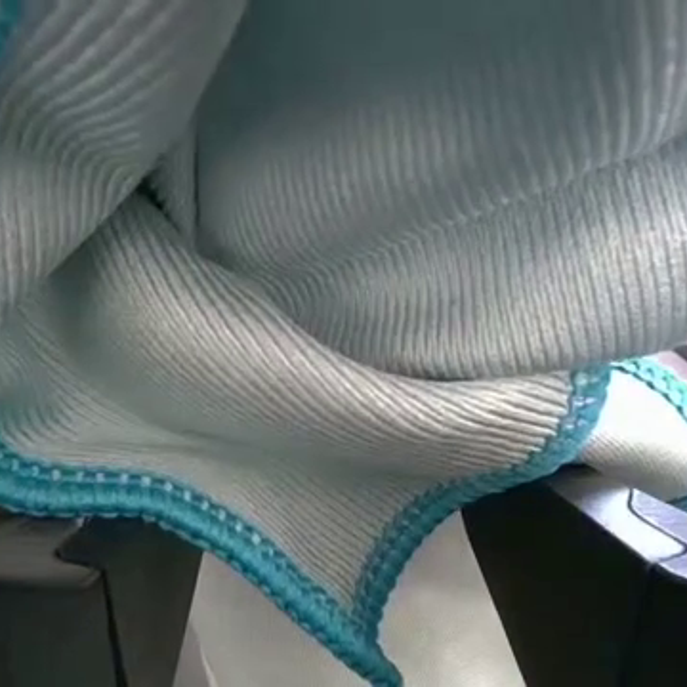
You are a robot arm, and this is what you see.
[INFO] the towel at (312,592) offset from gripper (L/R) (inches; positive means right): -0.3
